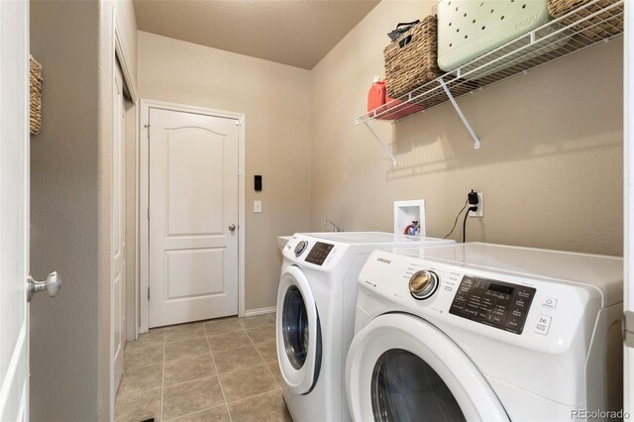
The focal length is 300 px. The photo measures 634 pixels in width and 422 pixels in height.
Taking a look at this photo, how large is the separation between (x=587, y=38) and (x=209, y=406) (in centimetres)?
234

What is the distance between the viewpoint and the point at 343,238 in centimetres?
148

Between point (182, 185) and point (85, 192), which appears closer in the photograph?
point (85, 192)

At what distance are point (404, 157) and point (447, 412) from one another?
151cm

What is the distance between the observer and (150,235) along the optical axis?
263 cm

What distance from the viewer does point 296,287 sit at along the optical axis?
1450 mm

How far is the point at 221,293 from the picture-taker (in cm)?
291

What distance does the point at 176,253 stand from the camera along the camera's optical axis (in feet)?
8.98

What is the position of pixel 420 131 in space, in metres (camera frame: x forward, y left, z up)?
(1.84, -0.63, 0.48)

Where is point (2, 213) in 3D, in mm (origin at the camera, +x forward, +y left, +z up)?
(438, 453, -4)

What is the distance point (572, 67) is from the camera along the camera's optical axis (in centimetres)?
116

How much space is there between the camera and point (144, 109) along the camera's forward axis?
2.58 metres

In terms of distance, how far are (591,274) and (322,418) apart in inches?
39.3

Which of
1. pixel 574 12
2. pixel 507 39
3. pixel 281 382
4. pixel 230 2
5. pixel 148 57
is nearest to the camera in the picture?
pixel 574 12

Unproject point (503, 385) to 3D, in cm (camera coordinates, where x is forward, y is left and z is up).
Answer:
(56, -34, -32)

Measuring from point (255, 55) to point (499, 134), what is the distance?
7.96 ft

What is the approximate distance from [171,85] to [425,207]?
2379mm

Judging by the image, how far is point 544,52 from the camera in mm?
1163

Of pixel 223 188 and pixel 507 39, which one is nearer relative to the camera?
pixel 507 39

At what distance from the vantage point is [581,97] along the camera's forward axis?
1138mm

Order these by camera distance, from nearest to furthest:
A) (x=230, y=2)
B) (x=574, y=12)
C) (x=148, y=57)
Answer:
(x=574, y=12), (x=230, y=2), (x=148, y=57)

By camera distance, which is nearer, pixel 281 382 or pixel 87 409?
pixel 87 409

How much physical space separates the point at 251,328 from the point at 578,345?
257 cm
